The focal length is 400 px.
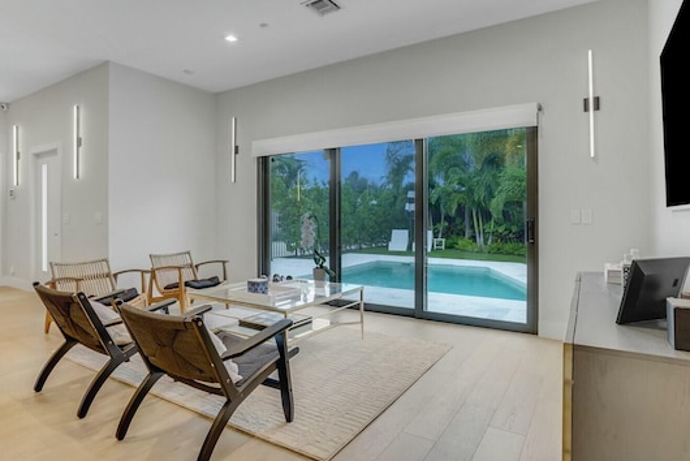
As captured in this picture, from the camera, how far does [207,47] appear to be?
4.50m

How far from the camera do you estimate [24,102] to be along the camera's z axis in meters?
6.27

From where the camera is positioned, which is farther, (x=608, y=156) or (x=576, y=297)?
(x=608, y=156)

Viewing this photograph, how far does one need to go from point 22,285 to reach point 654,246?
27.4 feet

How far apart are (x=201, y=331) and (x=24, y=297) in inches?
224

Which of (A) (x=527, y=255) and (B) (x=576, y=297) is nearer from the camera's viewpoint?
(B) (x=576, y=297)

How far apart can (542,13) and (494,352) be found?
10.5 ft

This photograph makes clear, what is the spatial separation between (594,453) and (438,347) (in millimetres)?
2429

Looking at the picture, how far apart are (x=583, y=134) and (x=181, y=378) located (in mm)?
3790

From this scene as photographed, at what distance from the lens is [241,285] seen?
4.09 metres

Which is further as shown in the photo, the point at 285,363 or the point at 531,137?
the point at 531,137

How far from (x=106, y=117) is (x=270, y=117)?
6.75ft

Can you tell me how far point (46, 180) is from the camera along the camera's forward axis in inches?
240

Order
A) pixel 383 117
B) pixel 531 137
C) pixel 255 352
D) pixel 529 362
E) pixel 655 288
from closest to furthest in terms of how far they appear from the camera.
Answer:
pixel 655 288, pixel 255 352, pixel 529 362, pixel 531 137, pixel 383 117

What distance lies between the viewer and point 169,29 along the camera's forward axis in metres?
4.03

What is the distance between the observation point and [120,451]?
6.79 ft

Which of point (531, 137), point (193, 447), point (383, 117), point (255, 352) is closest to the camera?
point (193, 447)

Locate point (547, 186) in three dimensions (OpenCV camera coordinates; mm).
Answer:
(1927, -418, 3835)

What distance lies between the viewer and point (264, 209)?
5.91 m

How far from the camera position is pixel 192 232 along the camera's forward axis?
19.5 ft

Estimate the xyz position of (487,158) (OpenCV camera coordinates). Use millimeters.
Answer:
(1483, -755, 4178)

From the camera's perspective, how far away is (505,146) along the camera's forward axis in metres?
4.08

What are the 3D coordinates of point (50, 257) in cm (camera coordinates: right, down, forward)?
(-442, 40, 593)
